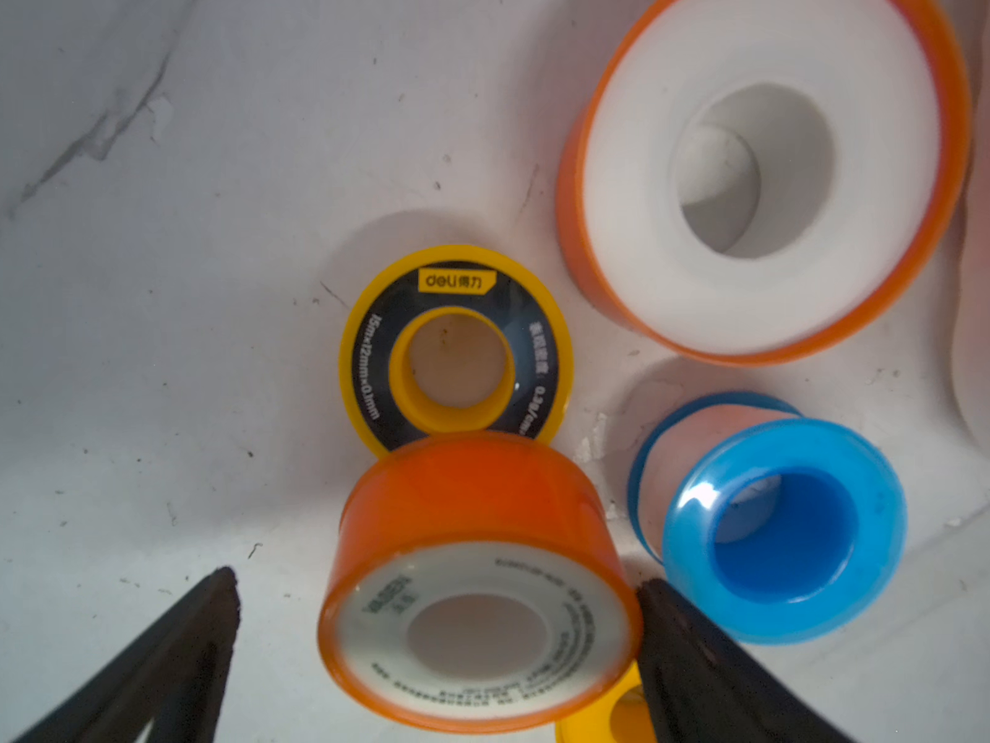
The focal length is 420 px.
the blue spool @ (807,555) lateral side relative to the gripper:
right
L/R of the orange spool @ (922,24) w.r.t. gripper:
right
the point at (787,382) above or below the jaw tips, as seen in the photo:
above
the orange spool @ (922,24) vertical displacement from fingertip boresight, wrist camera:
0.106 meters up
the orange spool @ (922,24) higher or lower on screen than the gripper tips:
higher
